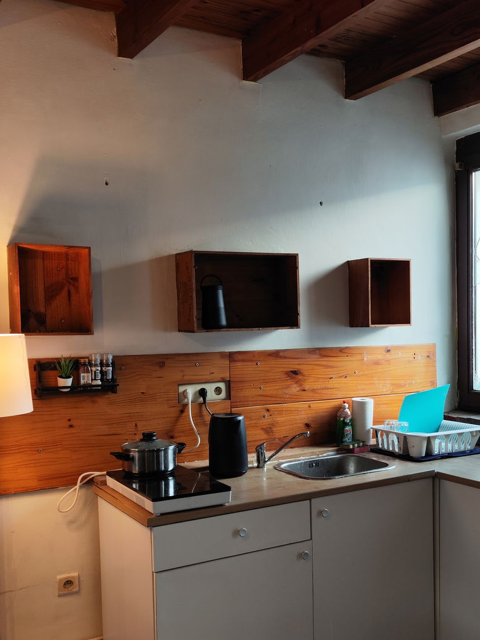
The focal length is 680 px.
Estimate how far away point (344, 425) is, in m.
3.373
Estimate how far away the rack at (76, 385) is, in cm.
260.1
